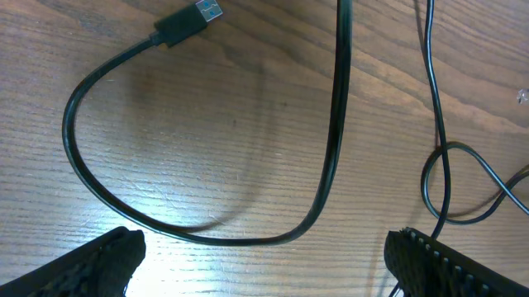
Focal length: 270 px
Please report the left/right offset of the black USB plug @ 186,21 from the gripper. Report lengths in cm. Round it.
left: 5
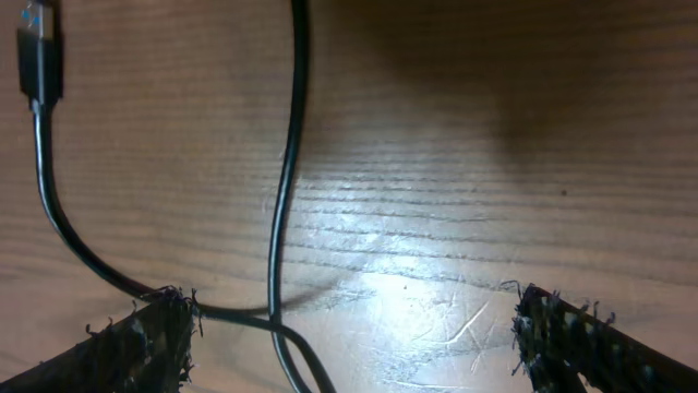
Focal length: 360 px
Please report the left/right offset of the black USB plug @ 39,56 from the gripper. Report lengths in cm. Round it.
left: 13
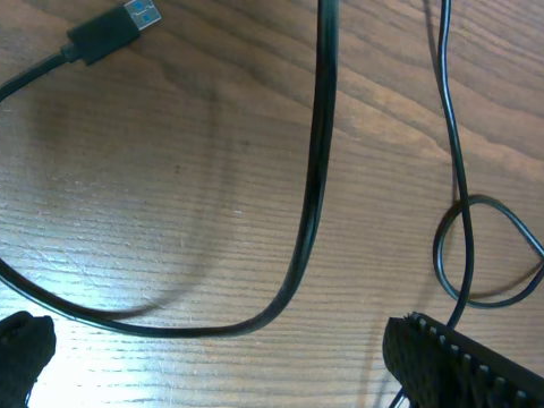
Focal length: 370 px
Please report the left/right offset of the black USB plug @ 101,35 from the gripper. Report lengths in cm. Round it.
left: 5
